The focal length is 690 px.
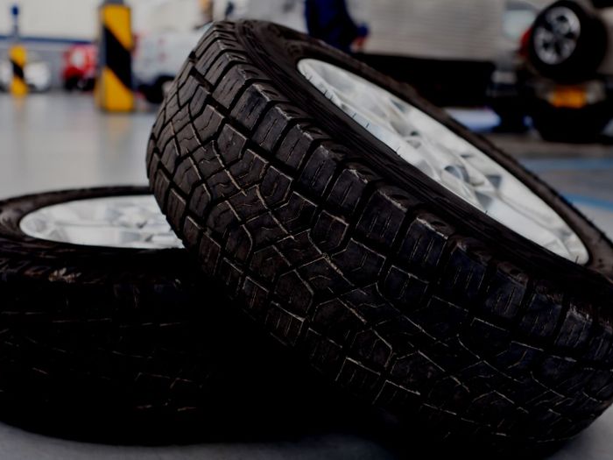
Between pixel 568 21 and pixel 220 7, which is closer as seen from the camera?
pixel 568 21

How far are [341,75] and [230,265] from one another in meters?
0.63

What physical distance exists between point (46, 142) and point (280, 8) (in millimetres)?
2344

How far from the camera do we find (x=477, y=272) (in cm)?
71

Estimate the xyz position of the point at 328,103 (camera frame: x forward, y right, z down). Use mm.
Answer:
(916, 29, -166)

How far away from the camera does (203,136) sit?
0.87 meters

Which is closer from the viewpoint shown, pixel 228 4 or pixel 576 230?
pixel 576 230

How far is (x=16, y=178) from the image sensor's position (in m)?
2.96

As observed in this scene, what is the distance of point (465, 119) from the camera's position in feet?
26.8

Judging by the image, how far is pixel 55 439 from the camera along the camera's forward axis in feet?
2.86

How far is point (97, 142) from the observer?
14.6 feet

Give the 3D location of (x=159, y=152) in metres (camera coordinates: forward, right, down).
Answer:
(0.96, -0.21, -0.11)

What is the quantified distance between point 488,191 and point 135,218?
68cm

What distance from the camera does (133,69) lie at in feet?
26.5

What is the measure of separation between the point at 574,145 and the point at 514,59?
2.77 feet

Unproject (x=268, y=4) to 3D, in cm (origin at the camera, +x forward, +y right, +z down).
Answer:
(576, -32, -187)

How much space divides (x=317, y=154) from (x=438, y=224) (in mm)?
148

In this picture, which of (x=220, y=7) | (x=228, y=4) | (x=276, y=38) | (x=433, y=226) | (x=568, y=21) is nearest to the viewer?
(x=433, y=226)

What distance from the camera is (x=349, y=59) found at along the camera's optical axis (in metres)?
1.36

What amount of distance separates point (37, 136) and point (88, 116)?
2.22 metres

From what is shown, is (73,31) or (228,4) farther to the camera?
(73,31)

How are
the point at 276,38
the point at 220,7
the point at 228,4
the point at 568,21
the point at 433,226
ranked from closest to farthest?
the point at 433,226 < the point at 276,38 < the point at 568,21 < the point at 228,4 < the point at 220,7

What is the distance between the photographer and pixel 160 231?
1.32 meters
